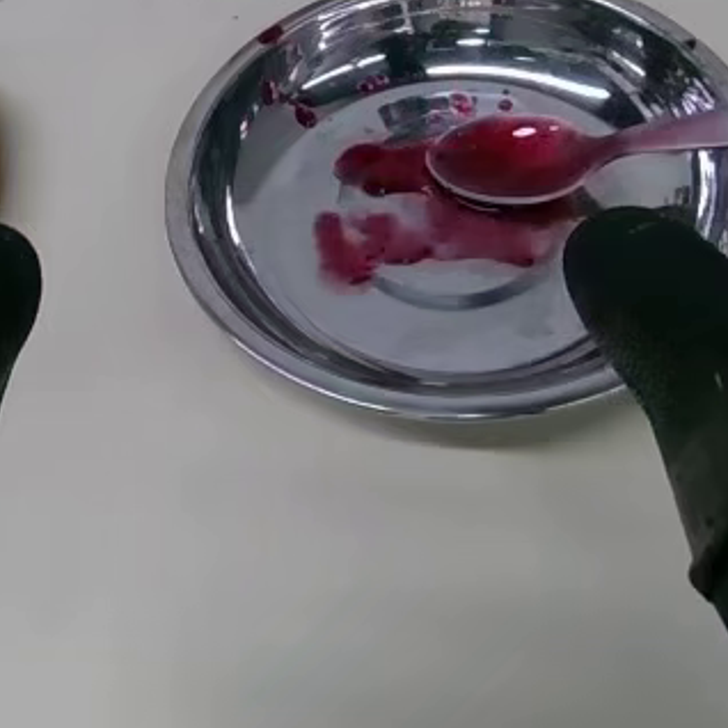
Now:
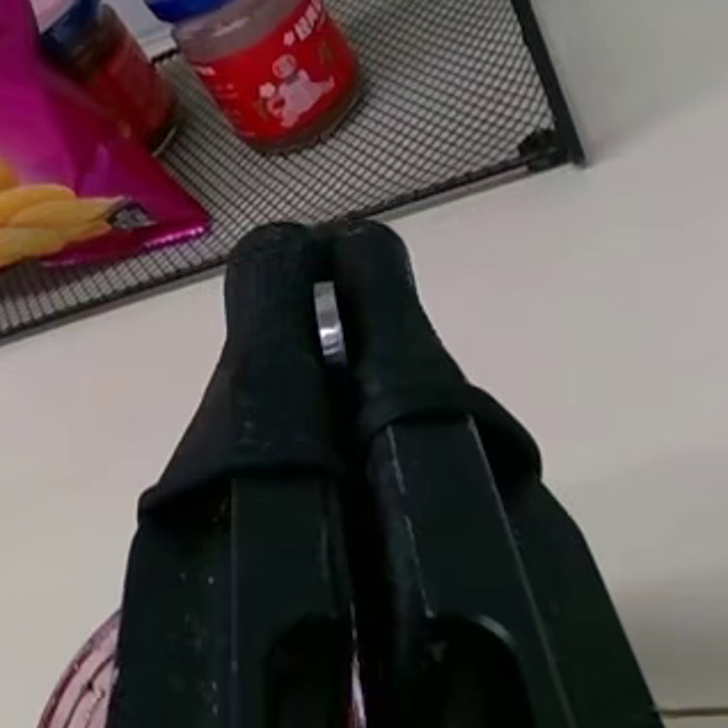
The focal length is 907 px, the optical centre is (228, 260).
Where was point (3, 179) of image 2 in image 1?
out of view
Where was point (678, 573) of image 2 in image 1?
out of view
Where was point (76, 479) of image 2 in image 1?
out of view
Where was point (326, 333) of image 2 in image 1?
out of view
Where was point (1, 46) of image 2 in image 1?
out of view
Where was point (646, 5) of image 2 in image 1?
out of view
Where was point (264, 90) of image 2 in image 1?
out of view
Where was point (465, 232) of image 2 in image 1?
out of view
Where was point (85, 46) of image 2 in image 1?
out of view
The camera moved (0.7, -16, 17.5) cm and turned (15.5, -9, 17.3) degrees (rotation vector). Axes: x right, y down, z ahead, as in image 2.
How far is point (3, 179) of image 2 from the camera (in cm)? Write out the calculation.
Same point in image 1: out of view, so can't triangulate
Estimated depth ≈ 33.3 cm
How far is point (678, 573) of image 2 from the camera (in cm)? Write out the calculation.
Same point in image 1: out of view, so can't triangulate
Estimated depth ≈ 19.3 cm
